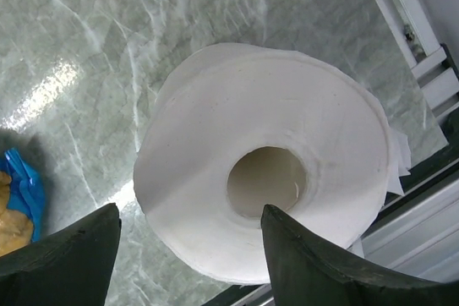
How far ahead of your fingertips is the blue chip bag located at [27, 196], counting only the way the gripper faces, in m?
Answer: About 0.049 m.
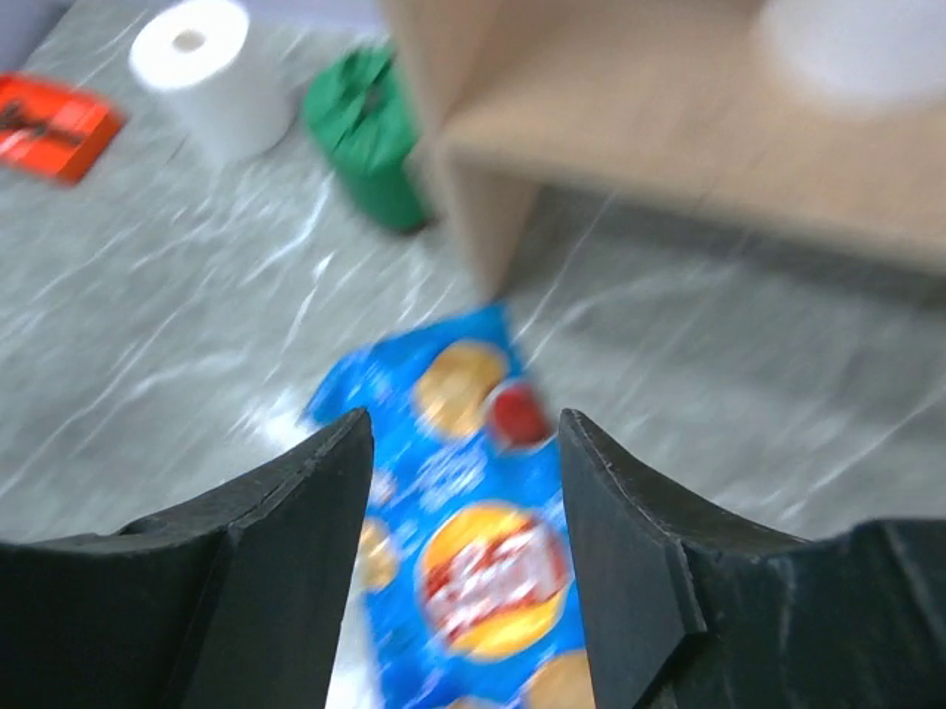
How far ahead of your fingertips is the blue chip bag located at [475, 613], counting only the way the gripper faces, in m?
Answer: About 0.029 m.
